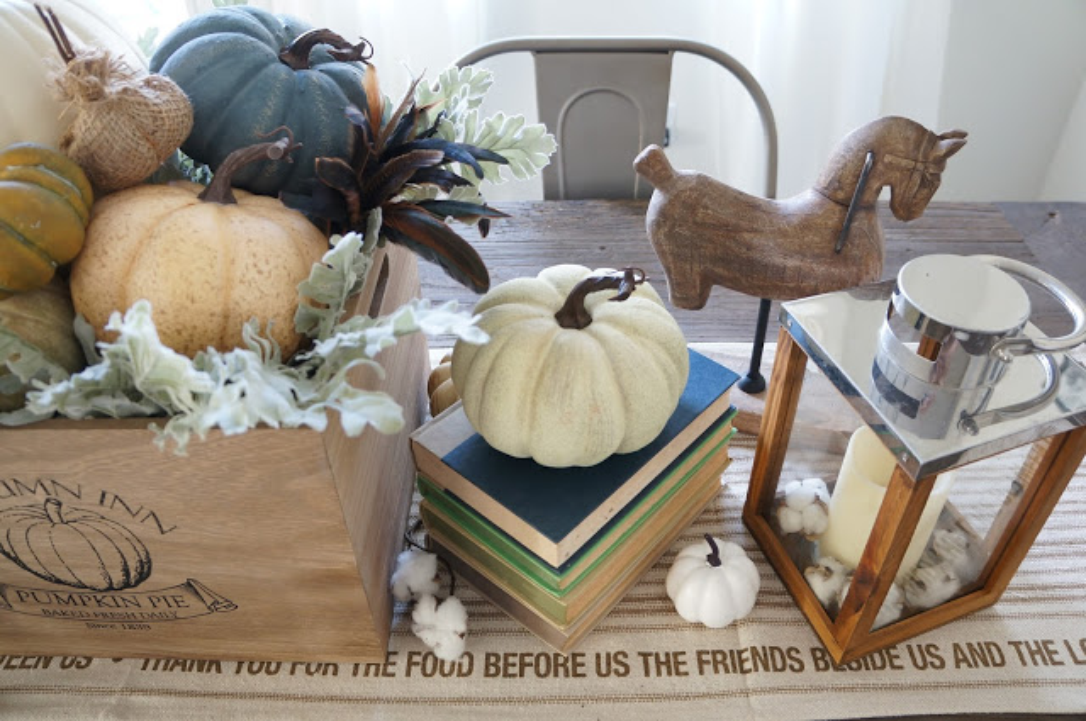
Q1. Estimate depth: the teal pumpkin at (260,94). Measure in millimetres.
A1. 858

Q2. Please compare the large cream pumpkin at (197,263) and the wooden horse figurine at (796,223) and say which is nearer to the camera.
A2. large cream pumpkin

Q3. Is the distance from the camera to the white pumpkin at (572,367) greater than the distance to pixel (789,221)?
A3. no

